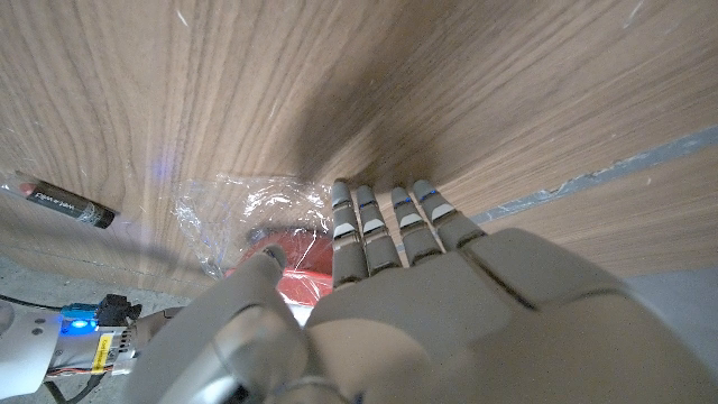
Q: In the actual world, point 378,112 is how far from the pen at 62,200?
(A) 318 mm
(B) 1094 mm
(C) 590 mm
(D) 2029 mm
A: (A) 318 mm
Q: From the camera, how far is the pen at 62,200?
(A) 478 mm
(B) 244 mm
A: (B) 244 mm
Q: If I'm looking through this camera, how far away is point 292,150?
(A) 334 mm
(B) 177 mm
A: (B) 177 mm
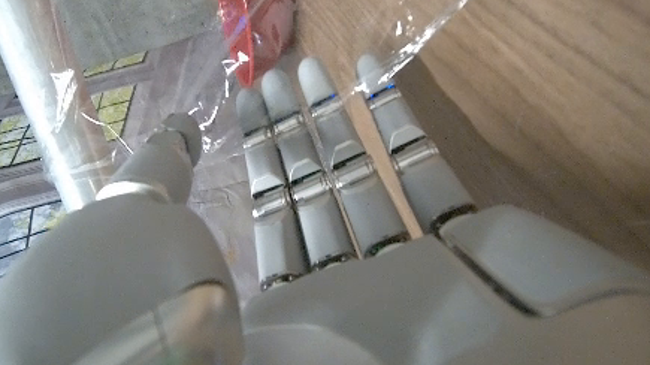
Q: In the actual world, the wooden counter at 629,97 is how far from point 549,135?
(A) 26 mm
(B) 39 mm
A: (A) 26 mm
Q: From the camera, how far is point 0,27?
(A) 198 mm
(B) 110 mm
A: (A) 198 mm
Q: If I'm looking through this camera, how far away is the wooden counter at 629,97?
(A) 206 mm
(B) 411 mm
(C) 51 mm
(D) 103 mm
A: (D) 103 mm
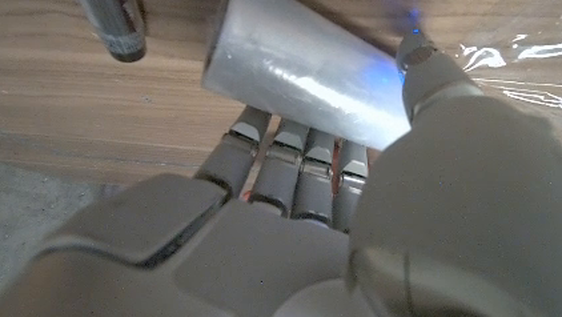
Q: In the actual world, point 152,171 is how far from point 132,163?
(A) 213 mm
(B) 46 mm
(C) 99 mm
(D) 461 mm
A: (B) 46 mm
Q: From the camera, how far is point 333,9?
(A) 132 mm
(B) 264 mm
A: (A) 132 mm
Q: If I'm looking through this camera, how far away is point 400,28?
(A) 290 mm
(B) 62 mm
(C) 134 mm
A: (C) 134 mm
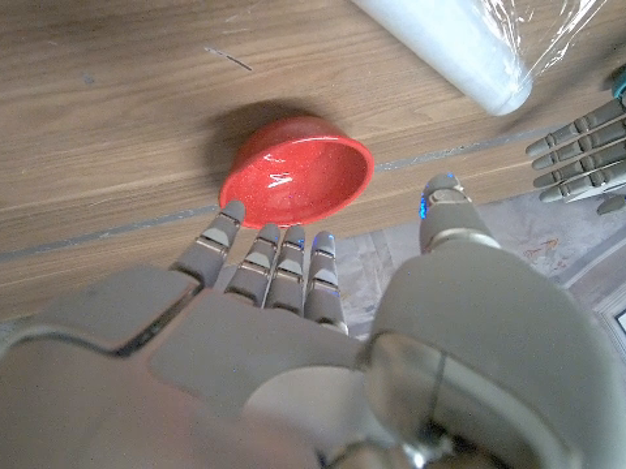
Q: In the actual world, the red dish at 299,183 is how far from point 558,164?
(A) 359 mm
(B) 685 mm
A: (A) 359 mm
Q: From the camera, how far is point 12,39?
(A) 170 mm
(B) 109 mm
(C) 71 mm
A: (A) 170 mm
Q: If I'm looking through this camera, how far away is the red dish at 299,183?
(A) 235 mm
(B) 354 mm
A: (B) 354 mm
